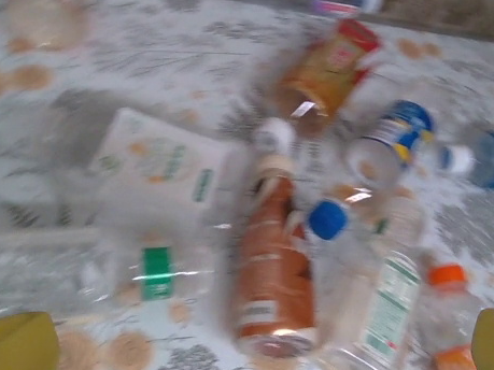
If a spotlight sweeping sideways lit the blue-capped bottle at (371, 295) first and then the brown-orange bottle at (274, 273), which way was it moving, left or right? left
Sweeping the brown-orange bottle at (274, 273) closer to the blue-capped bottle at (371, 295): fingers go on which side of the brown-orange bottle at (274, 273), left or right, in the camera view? left
